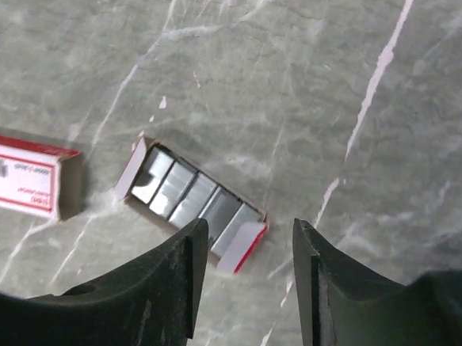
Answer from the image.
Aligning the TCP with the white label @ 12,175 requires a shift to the left.
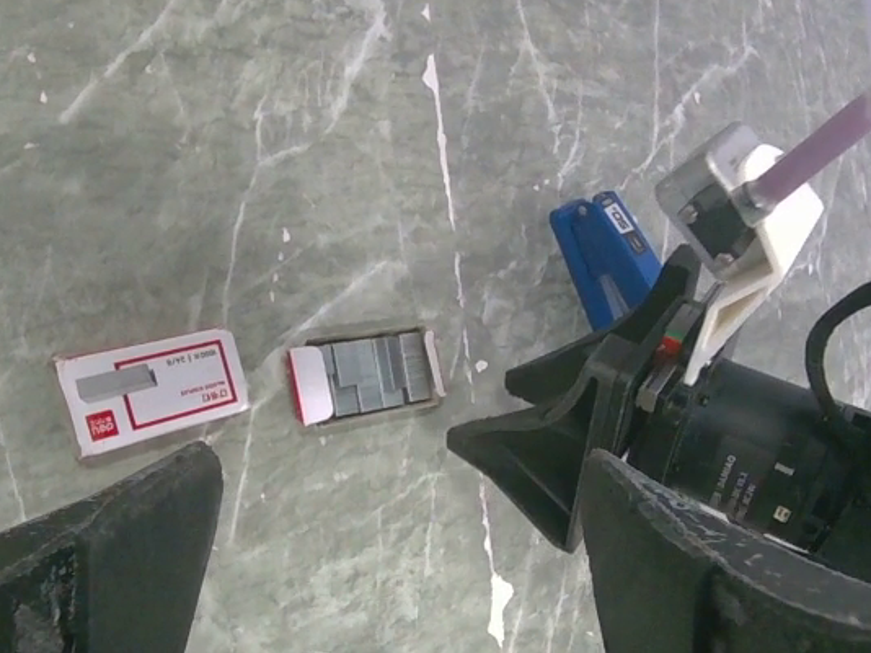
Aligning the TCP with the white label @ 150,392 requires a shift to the left.
